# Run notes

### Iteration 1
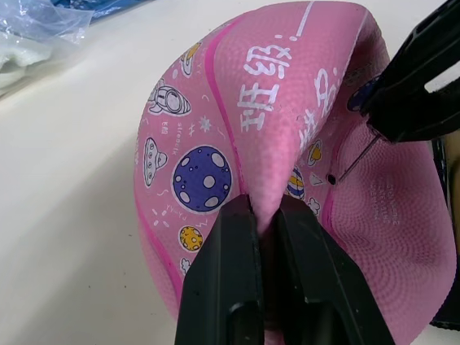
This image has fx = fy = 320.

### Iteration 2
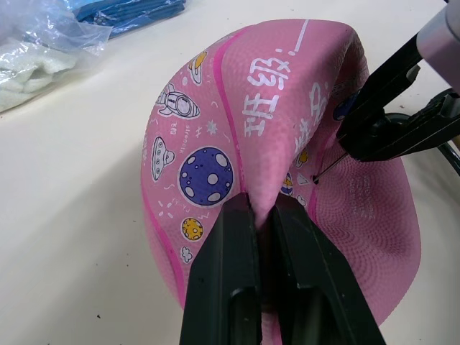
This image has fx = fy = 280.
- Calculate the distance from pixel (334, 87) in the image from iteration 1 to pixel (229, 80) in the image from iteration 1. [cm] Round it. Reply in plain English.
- approx 3 cm
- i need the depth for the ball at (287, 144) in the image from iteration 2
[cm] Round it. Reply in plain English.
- Close to 8 cm.
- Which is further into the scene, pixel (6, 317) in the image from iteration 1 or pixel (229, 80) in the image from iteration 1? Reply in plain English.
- Pixel (6, 317) in the image from iteration 1 is more distant.
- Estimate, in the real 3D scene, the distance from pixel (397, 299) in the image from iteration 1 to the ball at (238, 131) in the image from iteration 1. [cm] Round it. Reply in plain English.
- About 8 cm apart.
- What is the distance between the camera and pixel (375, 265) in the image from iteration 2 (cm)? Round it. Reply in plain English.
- About 12 cm.
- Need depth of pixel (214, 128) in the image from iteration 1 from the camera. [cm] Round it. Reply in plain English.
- The depth is 11 cm.
